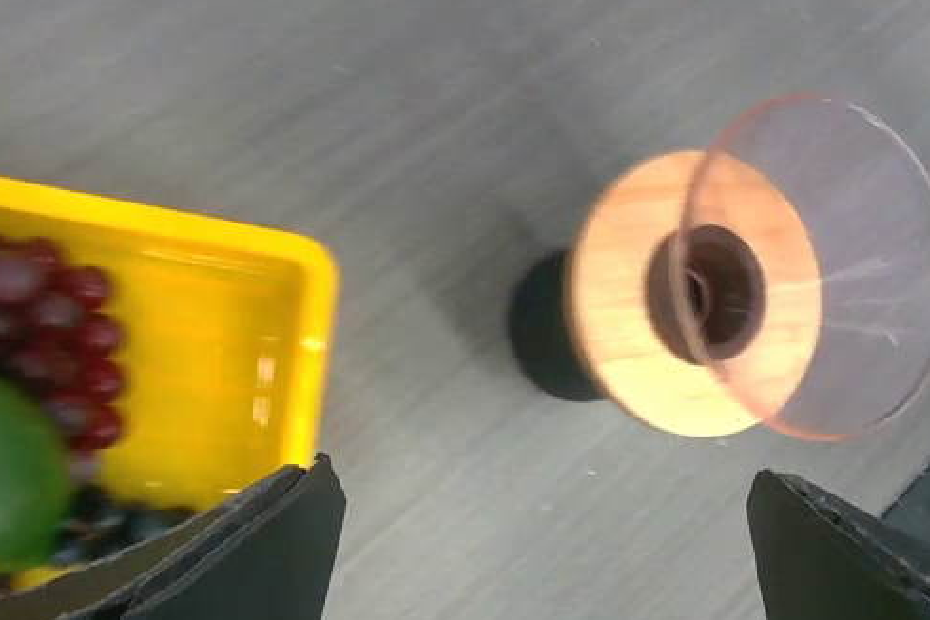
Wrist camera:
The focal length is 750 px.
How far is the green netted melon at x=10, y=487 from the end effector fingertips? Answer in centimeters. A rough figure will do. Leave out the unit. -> 23
